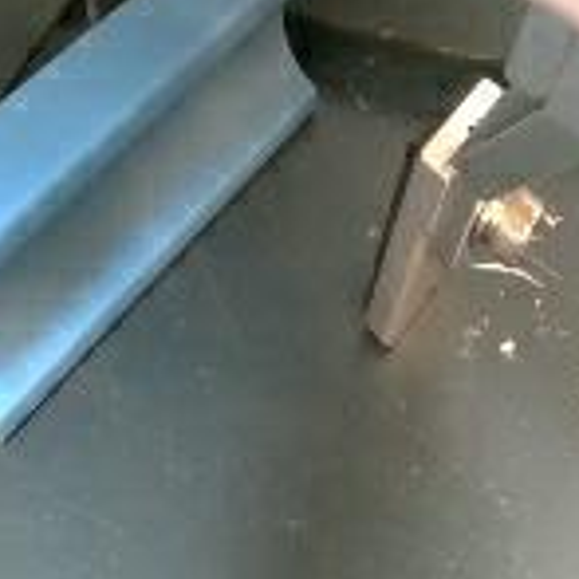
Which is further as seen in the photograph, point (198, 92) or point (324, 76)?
point (324, 76)

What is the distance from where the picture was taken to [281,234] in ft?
0.484

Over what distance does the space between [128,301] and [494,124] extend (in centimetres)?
7.7

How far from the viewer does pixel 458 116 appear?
11.6cm

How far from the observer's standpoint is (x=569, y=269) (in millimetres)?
144

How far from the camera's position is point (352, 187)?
15.5 centimetres

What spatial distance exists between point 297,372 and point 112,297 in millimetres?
41

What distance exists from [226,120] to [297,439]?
5.7cm

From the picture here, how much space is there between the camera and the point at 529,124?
103mm

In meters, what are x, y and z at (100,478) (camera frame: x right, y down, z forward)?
(-0.037, 0.028, 0.118)

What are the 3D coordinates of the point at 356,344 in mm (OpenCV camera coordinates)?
(14, 9, 134)

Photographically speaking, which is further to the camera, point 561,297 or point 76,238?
point 561,297

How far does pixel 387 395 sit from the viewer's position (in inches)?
5.05

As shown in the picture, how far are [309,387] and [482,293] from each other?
42 mm

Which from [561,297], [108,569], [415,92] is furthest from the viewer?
[415,92]

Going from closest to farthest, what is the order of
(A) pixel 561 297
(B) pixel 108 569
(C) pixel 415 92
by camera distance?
(B) pixel 108 569 < (A) pixel 561 297 < (C) pixel 415 92

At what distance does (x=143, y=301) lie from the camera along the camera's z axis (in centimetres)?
13.7

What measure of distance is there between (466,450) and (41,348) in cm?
8.4

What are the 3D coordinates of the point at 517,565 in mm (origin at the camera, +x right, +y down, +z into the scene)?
(39, 36, 114)

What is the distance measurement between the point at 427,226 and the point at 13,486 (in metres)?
0.088

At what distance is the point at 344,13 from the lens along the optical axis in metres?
0.167

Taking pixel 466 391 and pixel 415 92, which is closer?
pixel 466 391

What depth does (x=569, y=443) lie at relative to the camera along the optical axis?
4.91 inches
